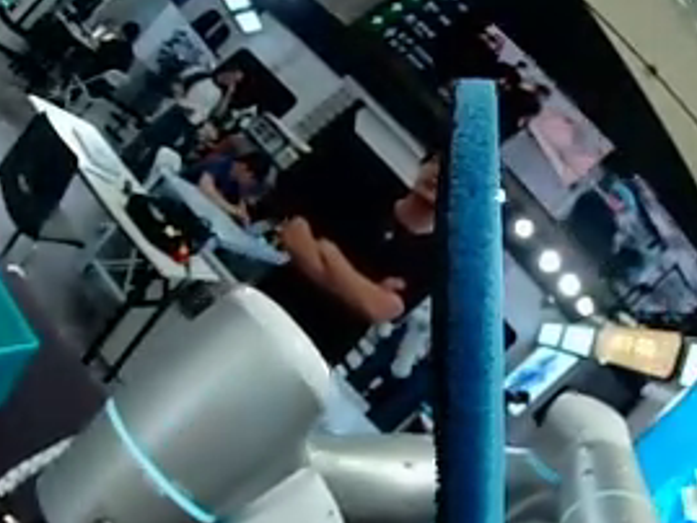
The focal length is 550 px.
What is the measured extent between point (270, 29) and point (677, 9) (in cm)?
465.9

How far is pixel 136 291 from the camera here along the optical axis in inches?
88.25

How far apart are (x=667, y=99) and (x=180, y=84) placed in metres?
5.38

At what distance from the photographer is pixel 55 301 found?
99.48 inches

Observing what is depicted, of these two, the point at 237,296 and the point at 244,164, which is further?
the point at 244,164

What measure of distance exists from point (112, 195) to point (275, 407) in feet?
6.86

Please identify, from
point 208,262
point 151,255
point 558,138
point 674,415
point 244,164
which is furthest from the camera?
point 558,138

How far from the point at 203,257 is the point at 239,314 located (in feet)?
7.54

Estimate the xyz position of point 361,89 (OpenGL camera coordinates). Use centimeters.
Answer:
(6.6, 211.7, -653.6)

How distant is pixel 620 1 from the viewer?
472.9 cm

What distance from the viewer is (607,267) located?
5924 millimetres

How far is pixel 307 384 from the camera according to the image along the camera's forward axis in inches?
11.68

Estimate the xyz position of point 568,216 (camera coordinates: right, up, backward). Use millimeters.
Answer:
(2519, 602, -6069)

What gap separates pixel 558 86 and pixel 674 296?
2926 millimetres

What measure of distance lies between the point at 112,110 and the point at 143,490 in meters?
5.78

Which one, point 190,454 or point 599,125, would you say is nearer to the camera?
point 190,454

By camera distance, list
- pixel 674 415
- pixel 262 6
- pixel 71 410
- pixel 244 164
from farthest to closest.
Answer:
pixel 262 6 > pixel 244 164 > pixel 674 415 > pixel 71 410

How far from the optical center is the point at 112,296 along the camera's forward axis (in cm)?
303.6

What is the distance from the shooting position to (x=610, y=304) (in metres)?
5.92

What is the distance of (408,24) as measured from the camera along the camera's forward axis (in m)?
6.31

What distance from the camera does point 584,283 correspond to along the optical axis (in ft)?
19.81

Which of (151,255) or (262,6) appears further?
(262,6)

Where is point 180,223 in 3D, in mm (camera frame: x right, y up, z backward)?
(-726, 187, -2293)
